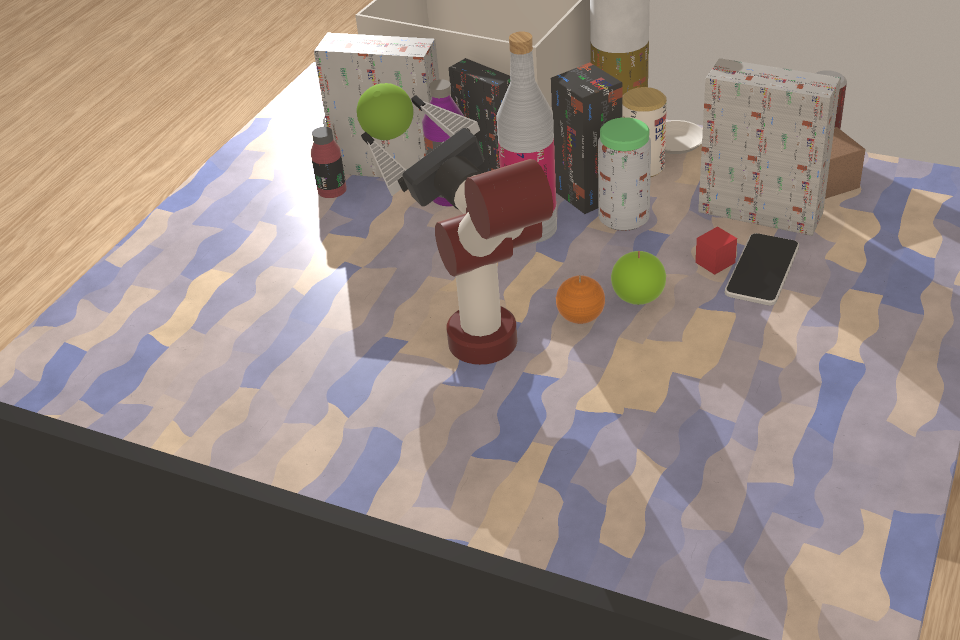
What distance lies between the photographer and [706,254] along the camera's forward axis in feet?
5.43

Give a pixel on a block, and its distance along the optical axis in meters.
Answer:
[716, 250], 1.635 meters

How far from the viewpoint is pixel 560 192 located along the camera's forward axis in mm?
1824

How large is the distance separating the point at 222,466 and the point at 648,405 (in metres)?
0.51

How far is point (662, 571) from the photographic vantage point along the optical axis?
1.29 m

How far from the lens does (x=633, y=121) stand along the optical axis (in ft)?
5.56

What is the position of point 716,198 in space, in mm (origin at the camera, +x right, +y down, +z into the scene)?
(335, -172, 1745)

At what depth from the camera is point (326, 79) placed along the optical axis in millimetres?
1810

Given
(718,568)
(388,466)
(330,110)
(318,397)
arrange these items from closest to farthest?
1. (718,568)
2. (388,466)
3. (318,397)
4. (330,110)

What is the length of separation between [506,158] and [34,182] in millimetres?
2200

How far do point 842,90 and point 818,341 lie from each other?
0.43 meters

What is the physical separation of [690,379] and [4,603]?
89.8 centimetres

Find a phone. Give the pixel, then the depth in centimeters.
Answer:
(762,269), 165.0 centimeters

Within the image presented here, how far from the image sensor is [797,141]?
1.63 m

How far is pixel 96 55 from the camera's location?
4.02 meters

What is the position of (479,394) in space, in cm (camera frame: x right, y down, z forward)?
(-0.1, 9.1, 151.4)

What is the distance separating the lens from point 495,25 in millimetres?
1979

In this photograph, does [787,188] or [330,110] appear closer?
[787,188]

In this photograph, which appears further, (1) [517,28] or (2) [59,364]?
(1) [517,28]
